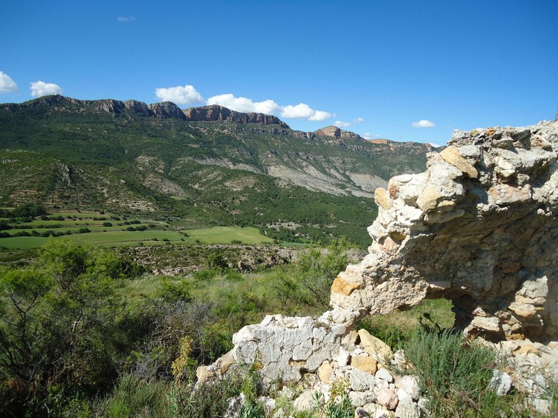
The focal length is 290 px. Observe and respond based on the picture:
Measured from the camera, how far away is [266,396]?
4809 millimetres

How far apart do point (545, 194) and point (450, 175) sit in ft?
6.65

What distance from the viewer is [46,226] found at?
53.7m

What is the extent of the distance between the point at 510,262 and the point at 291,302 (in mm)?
6385

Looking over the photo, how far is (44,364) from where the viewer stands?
502 cm

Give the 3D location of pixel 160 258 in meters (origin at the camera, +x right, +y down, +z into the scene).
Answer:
(-17.00, 7.07, 41.34)

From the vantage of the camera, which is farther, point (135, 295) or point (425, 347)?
point (135, 295)

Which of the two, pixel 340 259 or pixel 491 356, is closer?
pixel 491 356

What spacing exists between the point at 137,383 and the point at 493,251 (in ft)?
22.7

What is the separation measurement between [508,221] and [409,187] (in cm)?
198

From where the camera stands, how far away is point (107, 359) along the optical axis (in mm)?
5676

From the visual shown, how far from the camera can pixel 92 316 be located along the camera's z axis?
6074 millimetres

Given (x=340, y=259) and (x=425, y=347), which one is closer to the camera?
(x=425, y=347)

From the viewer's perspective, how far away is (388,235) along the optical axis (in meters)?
5.49

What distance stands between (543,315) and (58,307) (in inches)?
393

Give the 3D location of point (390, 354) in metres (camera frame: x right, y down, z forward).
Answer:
(2.07, 2.70, 5.32)

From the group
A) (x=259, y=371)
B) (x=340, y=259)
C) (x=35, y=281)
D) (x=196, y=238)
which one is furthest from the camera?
(x=196, y=238)

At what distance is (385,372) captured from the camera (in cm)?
482

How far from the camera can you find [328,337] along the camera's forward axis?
527 centimetres

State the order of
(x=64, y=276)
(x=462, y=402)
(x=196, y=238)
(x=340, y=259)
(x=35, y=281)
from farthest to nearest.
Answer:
(x=196, y=238), (x=340, y=259), (x=64, y=276), (x=35, y=281), (x=462, y=402)

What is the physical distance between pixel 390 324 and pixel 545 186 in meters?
4.69

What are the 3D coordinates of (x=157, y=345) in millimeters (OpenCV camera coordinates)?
(-2594, 2906, 6129)

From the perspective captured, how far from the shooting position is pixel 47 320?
559cm
